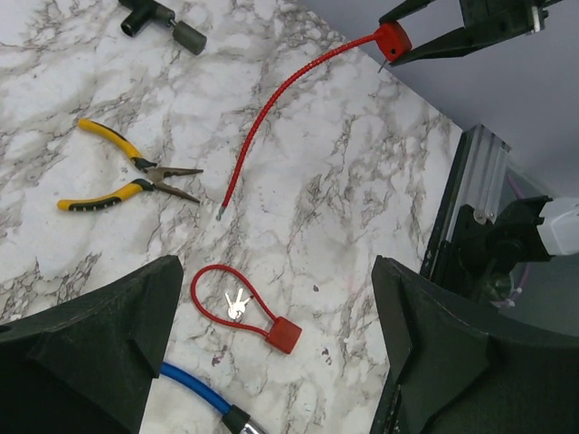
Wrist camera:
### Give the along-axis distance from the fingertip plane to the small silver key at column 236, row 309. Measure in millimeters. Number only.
105

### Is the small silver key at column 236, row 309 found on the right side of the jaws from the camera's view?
no

